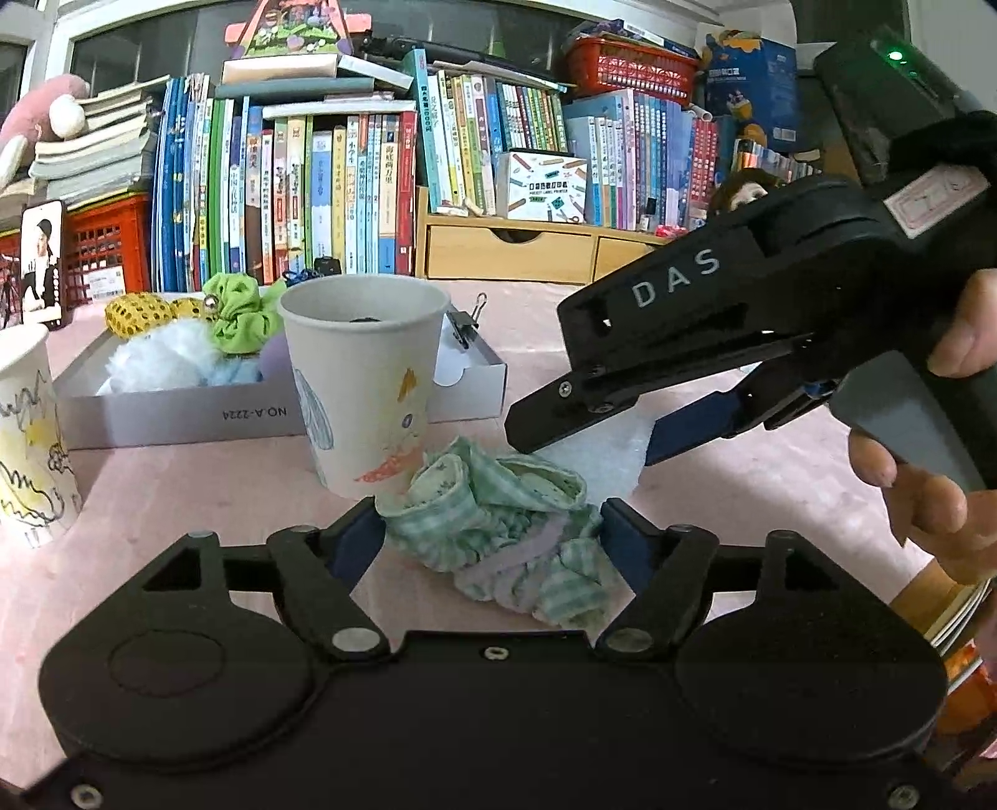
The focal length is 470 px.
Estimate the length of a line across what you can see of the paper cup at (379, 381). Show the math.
Physical span ~ 5.7 cm
Opposite edges: (299, 394), (433, 374)
Span in pixels = sqrt((433 - 299)**2 + (394 - 374)**2) = 135 px
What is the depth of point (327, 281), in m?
0.206
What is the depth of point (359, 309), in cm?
21.5
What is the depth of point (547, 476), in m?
0.145
